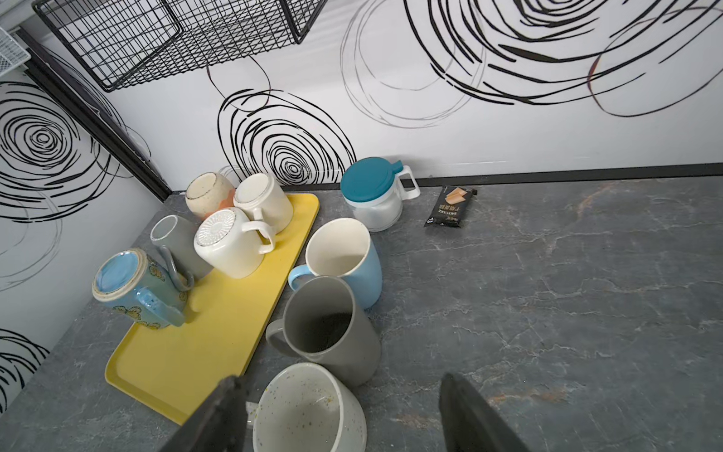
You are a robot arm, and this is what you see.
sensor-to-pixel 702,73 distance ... 35.3 cm
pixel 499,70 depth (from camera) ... 40.2 cm
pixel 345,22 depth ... 40.5 cm
